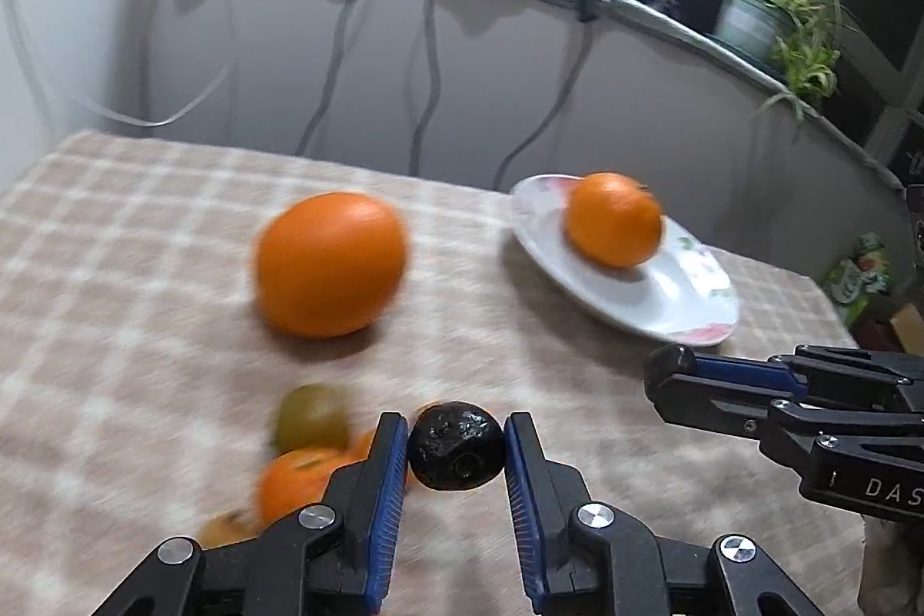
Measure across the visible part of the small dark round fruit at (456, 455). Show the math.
Actual span ~ 2.4 cm
Endpoints: (456, 401), (456, 491)
Apparent span = 491 - 401 = 90 px
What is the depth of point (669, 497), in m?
0.20
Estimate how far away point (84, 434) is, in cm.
13.7
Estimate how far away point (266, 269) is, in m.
0.19
